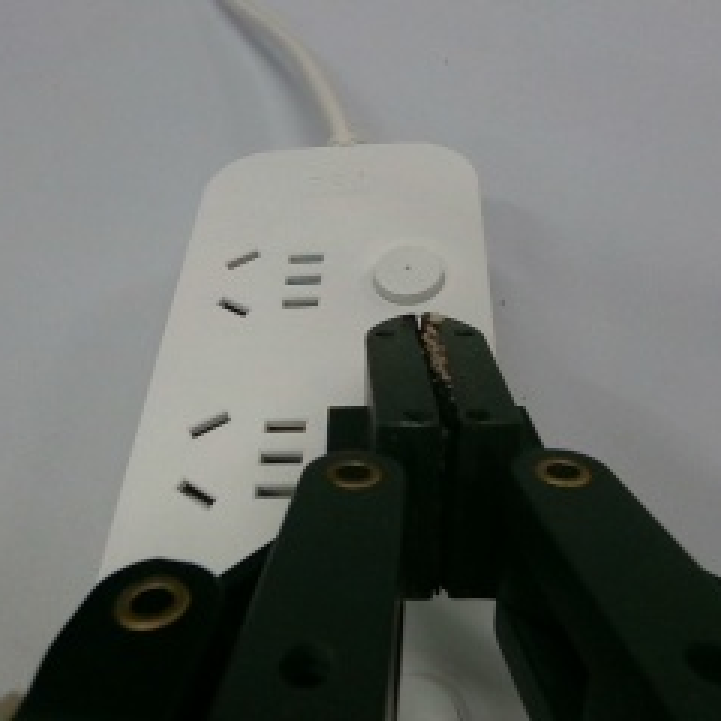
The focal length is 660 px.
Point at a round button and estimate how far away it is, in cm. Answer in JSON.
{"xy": [404, 274], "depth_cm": 13.5}
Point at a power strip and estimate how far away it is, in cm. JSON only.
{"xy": [334, 247], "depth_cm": 14.5}
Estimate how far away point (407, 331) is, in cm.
10.4
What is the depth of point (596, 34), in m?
0.259
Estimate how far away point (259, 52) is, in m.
0.279
